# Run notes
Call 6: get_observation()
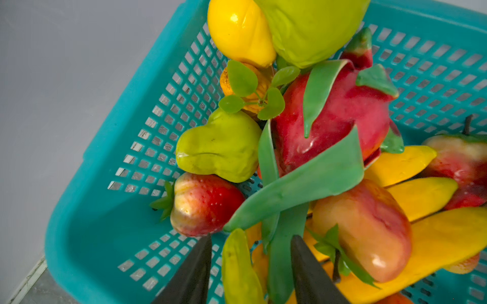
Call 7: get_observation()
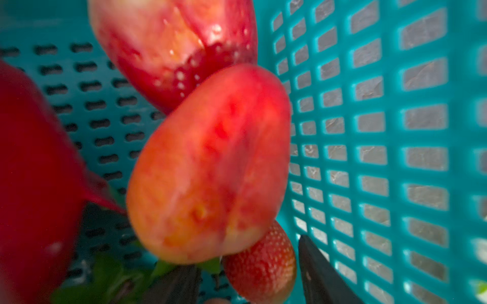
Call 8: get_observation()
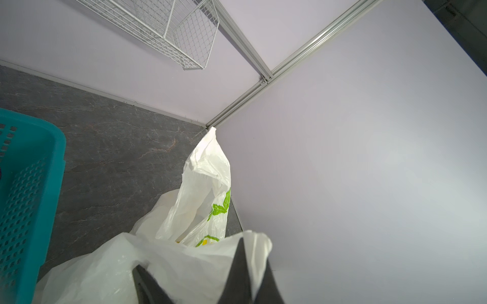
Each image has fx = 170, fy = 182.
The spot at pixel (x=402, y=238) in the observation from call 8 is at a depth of 22.5 inches.
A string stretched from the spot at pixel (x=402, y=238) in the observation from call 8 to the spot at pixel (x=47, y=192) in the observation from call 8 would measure 35.2 inches.
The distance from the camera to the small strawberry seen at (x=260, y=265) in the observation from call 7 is 3.0 inches.
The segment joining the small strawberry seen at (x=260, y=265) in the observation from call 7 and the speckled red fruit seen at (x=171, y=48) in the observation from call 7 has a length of 3.4 inches.
